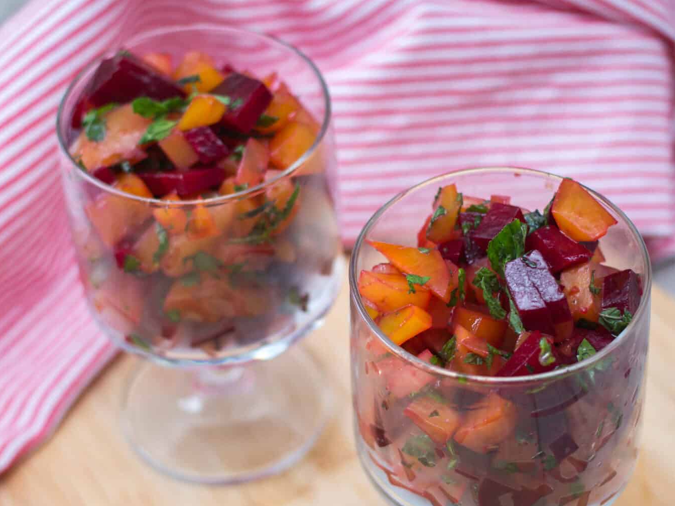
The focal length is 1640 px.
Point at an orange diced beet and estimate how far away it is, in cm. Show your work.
Location: (420, 266)
Edge pixels: (369, 240), (454, 287)
Span in pixels = √((454 - 369)² + (287 - 240)²) = 97 px
Physical span ≈ 2.7 cm
Distance from the camera = focal length · physical span / span in pixels = 1640 · 2.7 / 97 = 45.6 cm
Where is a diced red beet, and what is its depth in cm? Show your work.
Location: (124, 84)
Edge pixels: (82, 94), (167, 76)
Span in pixels = √((167 - 82)² + (94 - 76)²) = 87 px
Physical span ≈ 2.8 cm
Distance from the camera = focal length · physical span / span in pixels = 1640 · 2.8 / 87 = 52.8 cm
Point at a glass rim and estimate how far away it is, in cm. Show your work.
Location: (476, 377)
Edge pixels: (348, 275), (649, 296)
Span in pixels = √((649 - 348)² + (296 - 275)²) = 302 px
Physical span ≈ 8.0 cm
Distance from the camera = focal length · physical span / span in pixels = 1640 · 8.0 / 302 = 43.4 cm
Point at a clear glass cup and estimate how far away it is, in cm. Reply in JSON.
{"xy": [515, 485], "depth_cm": 44.6}
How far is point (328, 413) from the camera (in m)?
0.602
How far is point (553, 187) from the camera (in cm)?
48.3
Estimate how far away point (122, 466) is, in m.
0.585
